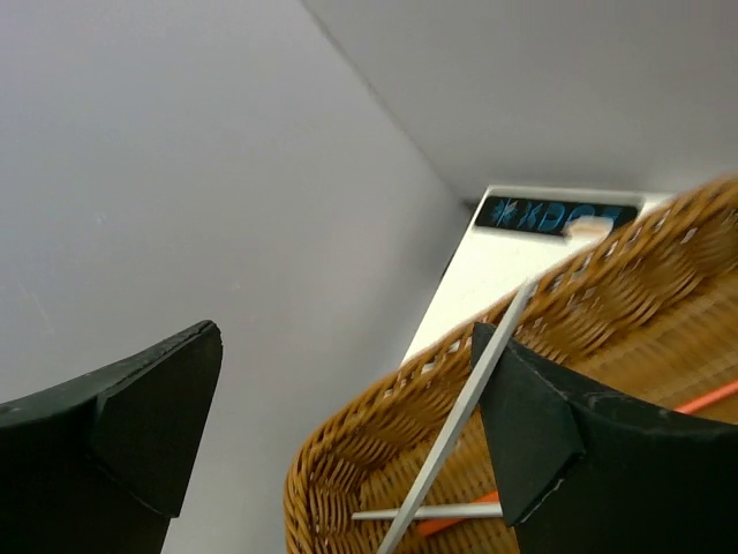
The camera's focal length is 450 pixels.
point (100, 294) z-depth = 22.6 cm
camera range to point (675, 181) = 25.6 cm
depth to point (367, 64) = 29.5 cm
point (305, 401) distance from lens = 32.6 cm
